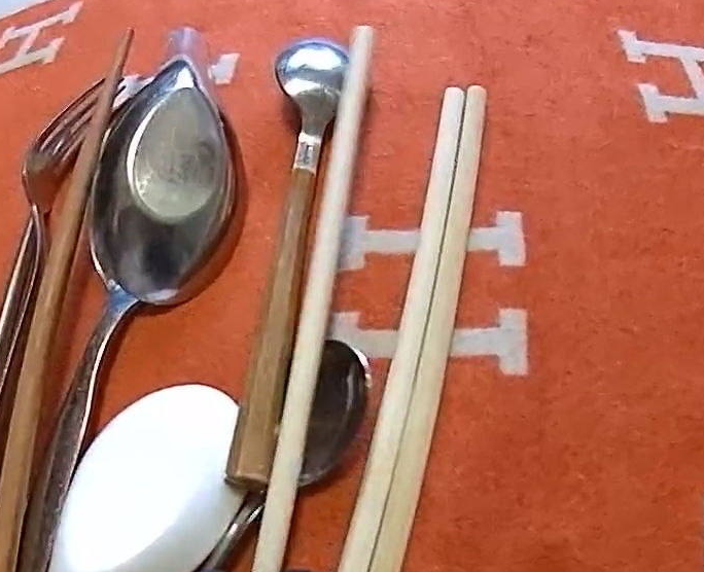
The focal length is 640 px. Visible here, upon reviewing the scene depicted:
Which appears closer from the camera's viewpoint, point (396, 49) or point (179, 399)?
point (179, 399)

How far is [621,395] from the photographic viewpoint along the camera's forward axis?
0.427ft

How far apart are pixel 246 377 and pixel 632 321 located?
0.298ft

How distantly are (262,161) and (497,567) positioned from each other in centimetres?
12.5

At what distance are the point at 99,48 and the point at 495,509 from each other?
0.729 feet

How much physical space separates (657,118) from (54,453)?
19.1cm

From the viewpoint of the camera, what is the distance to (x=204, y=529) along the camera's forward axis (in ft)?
0.385

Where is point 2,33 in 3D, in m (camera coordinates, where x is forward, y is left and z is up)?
(0.262, 0.163, 0.136)

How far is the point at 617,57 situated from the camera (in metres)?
0.183

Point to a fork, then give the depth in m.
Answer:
(45, 171), 0.183 m

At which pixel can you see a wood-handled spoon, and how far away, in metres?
(295, 212), 0.162 metres

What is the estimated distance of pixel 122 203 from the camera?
0.510ft

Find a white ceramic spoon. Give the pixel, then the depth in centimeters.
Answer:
(128, 521), 11.5 centimeters

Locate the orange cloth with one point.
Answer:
[661, 335]

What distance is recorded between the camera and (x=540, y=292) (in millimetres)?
145

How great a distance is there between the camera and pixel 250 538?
0.122 m

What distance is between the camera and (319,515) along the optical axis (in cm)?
12.5

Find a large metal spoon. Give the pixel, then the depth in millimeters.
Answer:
[164,202], 156 millimeters

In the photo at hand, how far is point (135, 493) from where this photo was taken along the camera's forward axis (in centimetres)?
12.0

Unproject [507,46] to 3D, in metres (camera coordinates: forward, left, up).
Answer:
(0.190, -0.052, 0.079)

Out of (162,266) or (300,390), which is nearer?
(300,390)

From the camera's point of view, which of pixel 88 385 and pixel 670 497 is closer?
pixel 670 497
